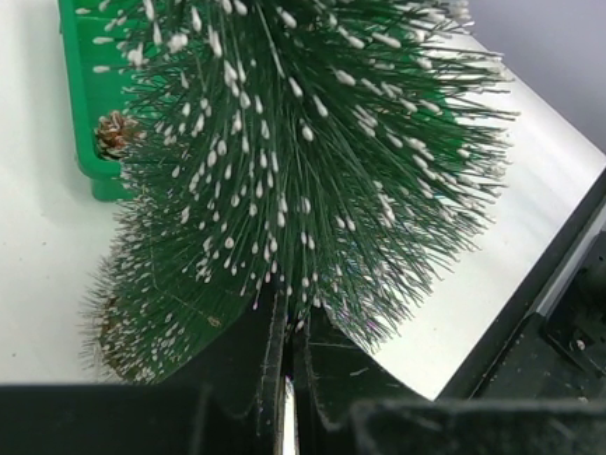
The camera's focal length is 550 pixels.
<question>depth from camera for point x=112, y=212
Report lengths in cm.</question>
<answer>43.5 cm.</answer>
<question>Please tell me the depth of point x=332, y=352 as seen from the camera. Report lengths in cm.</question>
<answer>9.2 cm, roughly.</answer>
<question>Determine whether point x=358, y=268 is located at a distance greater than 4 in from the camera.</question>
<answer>Yes.</answer>
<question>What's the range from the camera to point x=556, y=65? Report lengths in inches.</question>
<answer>The camera is 31.4 in from point x=556, y=65.</answer>
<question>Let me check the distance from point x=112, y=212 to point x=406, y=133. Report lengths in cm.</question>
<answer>Just about 35.9 cm.</answer>
